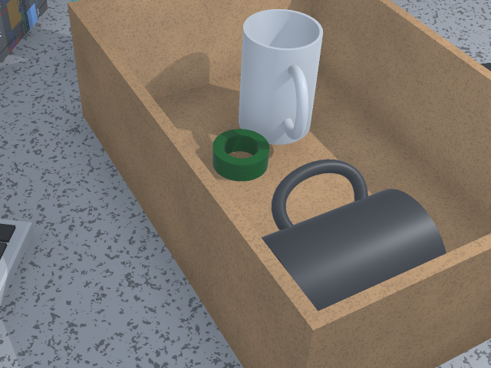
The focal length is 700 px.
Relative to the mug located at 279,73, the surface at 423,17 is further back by 25.2 cm.
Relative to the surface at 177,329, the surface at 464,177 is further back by 9.9 cm.
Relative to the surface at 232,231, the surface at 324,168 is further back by 7.2 cm.
